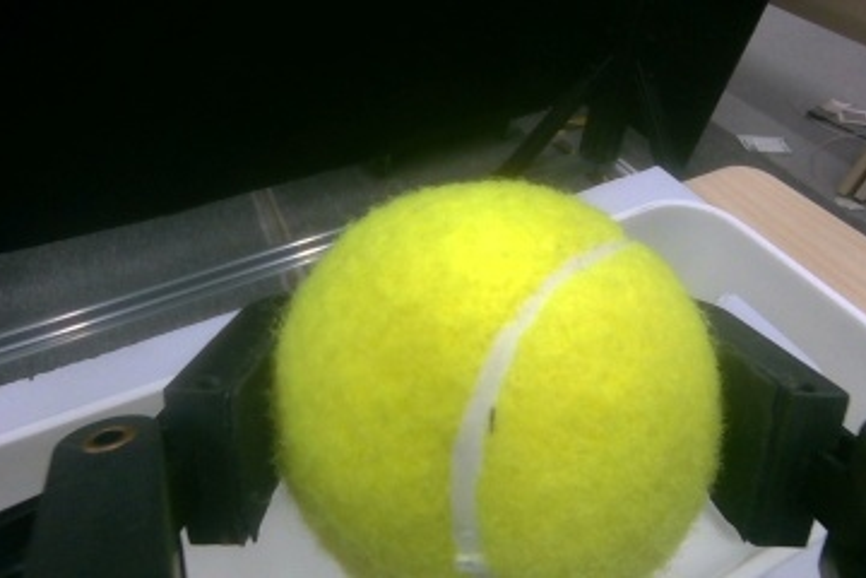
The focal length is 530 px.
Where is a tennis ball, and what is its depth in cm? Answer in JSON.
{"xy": [499, 391], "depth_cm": 6.1}
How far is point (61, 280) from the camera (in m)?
1.168
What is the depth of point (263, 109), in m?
1.109
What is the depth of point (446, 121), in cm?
129.8
